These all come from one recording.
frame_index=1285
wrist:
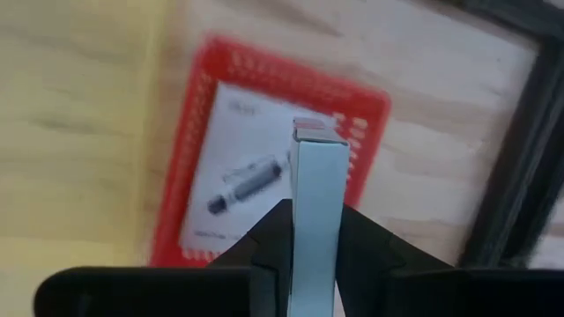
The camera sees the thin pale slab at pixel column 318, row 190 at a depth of 7.9 cm.
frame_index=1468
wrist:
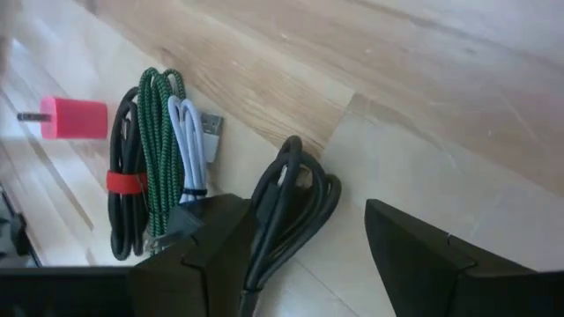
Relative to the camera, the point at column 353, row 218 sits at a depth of 13.1 cm.
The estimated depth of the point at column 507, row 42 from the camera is 9.7 cm.
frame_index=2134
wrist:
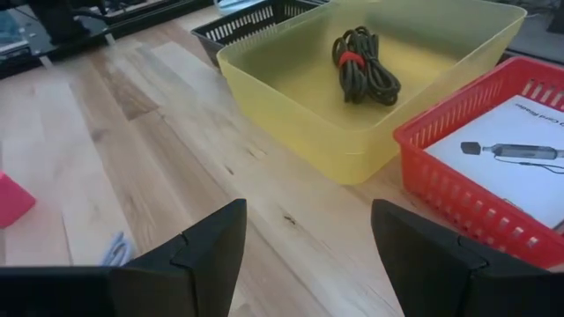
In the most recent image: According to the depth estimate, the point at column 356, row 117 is 29.2 cm from the camera.
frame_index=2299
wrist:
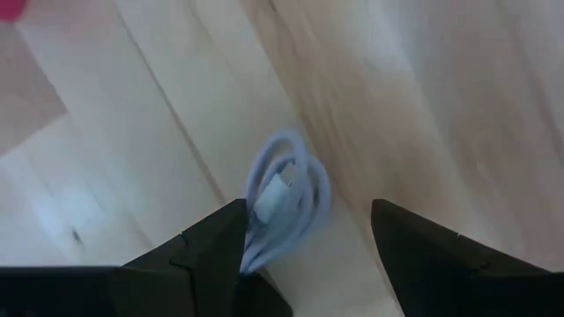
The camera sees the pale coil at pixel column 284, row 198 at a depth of 11.4 cm.
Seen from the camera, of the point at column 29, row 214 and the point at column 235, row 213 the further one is the point at column 29, row 214.
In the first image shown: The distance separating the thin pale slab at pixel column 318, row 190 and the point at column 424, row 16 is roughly 21.2 cm.
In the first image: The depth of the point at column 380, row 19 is 21.5 cm.
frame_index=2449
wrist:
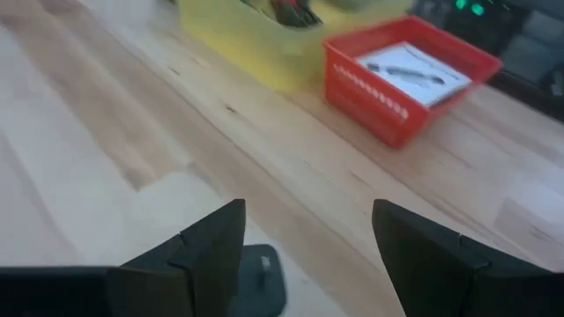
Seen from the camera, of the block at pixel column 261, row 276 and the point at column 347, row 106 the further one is the point at column 347, row 106.
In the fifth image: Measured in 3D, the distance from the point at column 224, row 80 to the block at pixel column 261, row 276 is 21.1 cm.
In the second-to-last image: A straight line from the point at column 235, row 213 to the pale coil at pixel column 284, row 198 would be 2.9 cm long.
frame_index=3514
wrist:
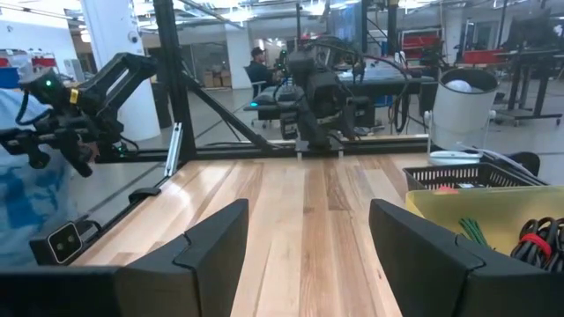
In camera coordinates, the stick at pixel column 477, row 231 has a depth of 37.2 cm.
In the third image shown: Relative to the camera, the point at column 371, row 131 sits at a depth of 18.5 cm.
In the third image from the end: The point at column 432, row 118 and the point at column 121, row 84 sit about 12.5 cm from each other.
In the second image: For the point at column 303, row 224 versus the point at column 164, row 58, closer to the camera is the point at column 303, row 224.
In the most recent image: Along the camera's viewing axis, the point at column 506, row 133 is 367.2 cm out.
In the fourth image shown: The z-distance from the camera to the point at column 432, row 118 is 10.6 cm.
